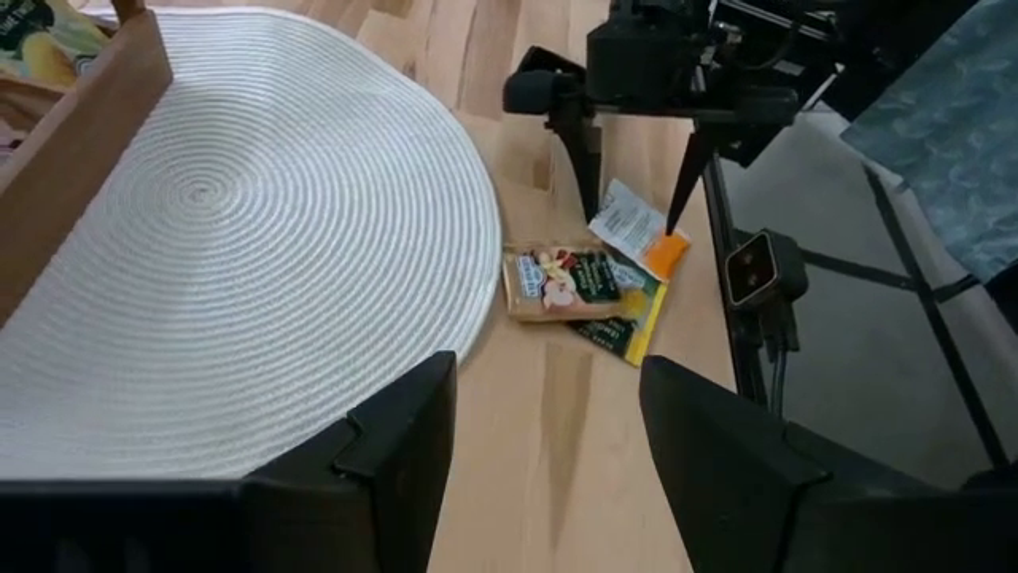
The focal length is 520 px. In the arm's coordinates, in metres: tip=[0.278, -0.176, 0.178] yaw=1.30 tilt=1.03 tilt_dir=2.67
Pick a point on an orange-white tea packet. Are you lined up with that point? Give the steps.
Orange-white tea packet: pixel (627, 225)
Where the gripper would land, going straight down: (418, 541)
Error right in the picture ~ 0.127 m
Error up in the picture ~ 0.220 m
Picture right, in the arm's axes = (cos(yaw), sin(yaw)) = (cos(1.30), sin(1.30)) = (0.267, 0.964)
Picture up, in the arm's axes = (-sin(yaw), cos(yaw)) = (-0.964, 0.267)
Move = error right * picture right + error up * picture up = 0.127 * (0.267, 0.964) + 0.220 * (-0.964, 0.267) = (-0.178, 0.181) m
Target = tip + move = (0.278, -0.176) + (-0.178, 0.181) = (0.100, 0.005) m
Length of the move = sqrt((-0.178)**2 + 0.181**2) = 0.254 m
Lined up (within 0.02 m)? 0.254 >= 0.02, so no
